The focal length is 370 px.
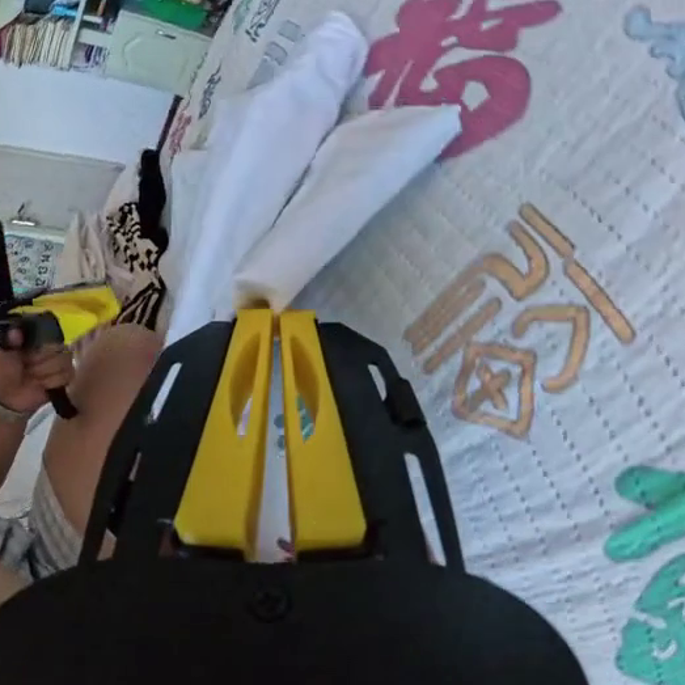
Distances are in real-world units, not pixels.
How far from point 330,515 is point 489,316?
0.279ft

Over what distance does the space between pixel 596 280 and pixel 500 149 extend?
0.185ft

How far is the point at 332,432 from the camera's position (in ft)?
0.260

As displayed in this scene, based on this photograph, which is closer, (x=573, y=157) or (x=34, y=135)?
(x=573, y=157)

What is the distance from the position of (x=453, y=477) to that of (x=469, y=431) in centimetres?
1.7

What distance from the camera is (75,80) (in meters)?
1.644

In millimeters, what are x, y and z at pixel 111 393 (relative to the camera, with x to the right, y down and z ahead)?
(-238, 57, 335)

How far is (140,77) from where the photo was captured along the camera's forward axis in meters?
1.561

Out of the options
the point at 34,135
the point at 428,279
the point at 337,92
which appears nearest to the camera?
the point at 428,279

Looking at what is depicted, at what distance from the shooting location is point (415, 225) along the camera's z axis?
0.144 meters

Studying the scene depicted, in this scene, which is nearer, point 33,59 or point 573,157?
point 573,157

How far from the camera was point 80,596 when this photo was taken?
3.9 cm

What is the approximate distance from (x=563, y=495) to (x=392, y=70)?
189mm

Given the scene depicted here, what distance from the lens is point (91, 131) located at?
202.8 cm

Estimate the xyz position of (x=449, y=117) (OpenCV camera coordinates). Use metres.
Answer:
(0.044, -0.083, 0.123)

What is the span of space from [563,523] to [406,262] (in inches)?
4.26

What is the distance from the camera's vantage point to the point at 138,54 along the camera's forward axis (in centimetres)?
143.1

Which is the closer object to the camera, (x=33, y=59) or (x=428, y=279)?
(x=428, y=279)

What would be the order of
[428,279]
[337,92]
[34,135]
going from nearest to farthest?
[428,279] < [337,92] < [34,135]

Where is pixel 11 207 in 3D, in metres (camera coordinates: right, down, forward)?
(-2.165, -0.888, 1.689)

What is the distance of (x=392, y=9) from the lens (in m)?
0.151

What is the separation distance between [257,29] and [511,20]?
0.292m

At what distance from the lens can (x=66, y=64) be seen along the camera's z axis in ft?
4.278
